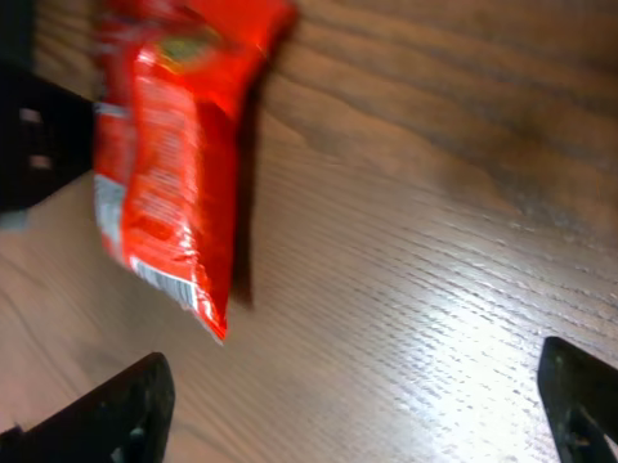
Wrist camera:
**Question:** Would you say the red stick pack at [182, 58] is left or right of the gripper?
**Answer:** Left

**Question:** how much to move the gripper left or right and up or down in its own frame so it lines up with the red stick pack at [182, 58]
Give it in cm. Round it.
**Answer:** 7 centimeters to the left / 6 centimeters up

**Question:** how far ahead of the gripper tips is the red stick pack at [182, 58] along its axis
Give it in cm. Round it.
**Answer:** 11 centimeters

